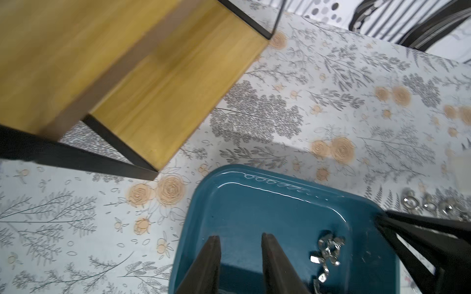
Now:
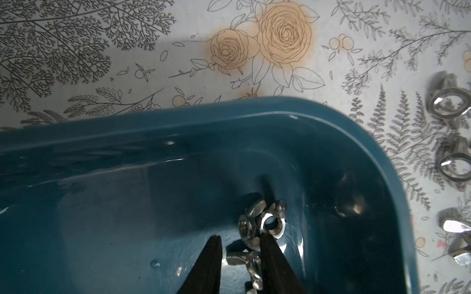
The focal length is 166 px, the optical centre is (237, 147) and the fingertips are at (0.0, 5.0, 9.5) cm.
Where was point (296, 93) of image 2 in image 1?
[343, 175]
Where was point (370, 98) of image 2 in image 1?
[375, 188]
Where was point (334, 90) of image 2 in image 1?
[359, 179]
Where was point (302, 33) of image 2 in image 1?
[349, 151]
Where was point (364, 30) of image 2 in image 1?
[375, 158]
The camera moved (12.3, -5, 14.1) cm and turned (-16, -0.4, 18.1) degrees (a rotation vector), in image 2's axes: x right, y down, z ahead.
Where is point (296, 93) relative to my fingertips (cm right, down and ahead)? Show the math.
Match in image 1: (343, 175)
Lens distortion: small
Without the rotation = (343, 175) rotated by (16, 0.4, -18.1) degrees = (343, 94)
Disparity in x = 343 − 296 = 47 px
Pixels from centre = 343 − 237 = 106 px
Depth = (focal length × move right − pixels from centre × move ahead) / disparity = (166 × 12.3 − 106 × 14.1) / 47 = (2041.8 − 1494.6) / 47 = 547.2 / 47 = 11.6 cm
Right of the camera ≈ 4.1 cm
Down from the camera ≈ -3.6 cm
From the fingertips = (right, down, depth) − fingertips = (4.1, -3.6, 11.6) − (0.0, 5.0, 9.5) = (4.1, -8.6, 2.1) cm
Between the fingers? no
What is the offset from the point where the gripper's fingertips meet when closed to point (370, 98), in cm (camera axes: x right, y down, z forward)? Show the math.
Match in image 1: (375, 188)
Lens distortion: small
Without the rotation = (375, 188) rotated by (16, 0.4, -18.1) degrees = (377, 96)
Disparity in x = 377 − 370 = 7 px, too small to triangulate
Depth by eye ≈ 12.4 cm
Right of the camera ≈ 9.9 cm
Down from the camera ≈ -3.5 cm
From the fingertips = (right, down, depth) − fingertips = (9.9, -3.5, 12.4) − (0.0, 5.0, 9.5) = (9.9, -8.5, 2.9) cm
Between the fingers? no
